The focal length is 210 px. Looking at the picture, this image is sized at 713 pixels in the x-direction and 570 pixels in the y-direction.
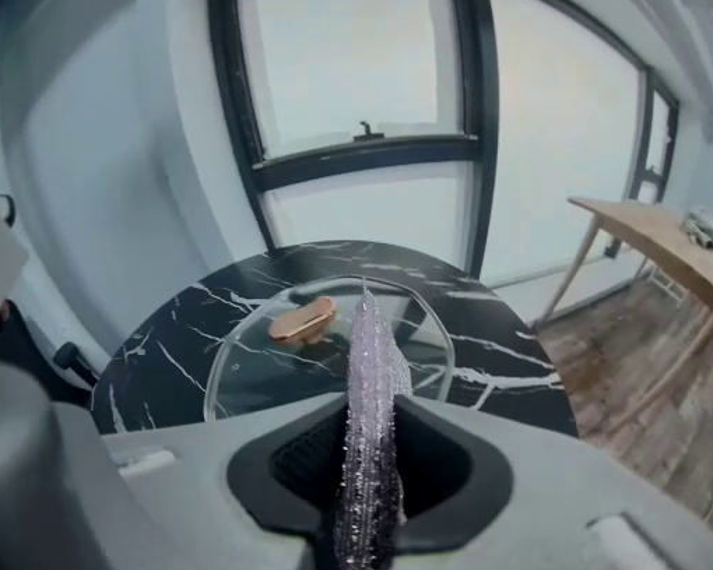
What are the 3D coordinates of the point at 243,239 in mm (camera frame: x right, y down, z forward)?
(-357, -143, 627)

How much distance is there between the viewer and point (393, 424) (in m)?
0.09

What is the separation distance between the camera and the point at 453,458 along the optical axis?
5.2 cm

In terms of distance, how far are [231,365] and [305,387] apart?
12.4cm

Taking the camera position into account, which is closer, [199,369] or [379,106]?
[199,369]

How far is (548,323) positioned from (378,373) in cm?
141.8

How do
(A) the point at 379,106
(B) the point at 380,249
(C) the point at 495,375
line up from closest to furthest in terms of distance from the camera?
(C) the point at 495,375 → (B) the point at 380,249 → (A) the point at 379,106

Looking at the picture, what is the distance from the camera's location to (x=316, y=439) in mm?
68

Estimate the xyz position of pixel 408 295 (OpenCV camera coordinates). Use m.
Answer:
(0.079, 0.016, 0.312)

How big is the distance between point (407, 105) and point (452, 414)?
95.2cm

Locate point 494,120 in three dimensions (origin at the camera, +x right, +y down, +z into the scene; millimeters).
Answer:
(508, -634, 583)

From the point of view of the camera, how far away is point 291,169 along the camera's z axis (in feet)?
2.28

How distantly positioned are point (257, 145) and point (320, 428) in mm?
842

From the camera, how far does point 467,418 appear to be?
6.6 cm

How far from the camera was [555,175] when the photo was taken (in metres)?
0.79

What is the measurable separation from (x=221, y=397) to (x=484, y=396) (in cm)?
29.8

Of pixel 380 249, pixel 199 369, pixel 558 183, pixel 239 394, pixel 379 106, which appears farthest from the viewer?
pixel 558 183

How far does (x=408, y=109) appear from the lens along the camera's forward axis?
2.162ft

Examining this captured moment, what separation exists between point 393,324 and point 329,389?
4.50 inches

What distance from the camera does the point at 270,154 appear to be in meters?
0.72

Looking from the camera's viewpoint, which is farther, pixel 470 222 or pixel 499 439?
pixel 470 222

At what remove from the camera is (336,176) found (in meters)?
0.77

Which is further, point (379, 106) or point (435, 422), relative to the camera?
point (379, 106)
